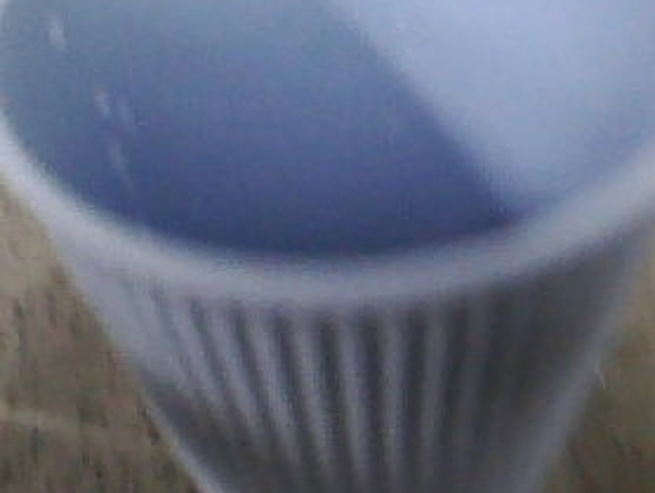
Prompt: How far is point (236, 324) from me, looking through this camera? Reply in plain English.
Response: Around 106 mm.

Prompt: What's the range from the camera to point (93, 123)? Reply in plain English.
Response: Close to 144 mm.

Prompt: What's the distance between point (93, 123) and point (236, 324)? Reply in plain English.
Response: 50 mm or so.

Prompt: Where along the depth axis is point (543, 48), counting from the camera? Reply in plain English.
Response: Depth: 149 mm.

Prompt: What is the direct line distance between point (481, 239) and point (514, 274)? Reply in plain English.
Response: It comes to 79 mm.

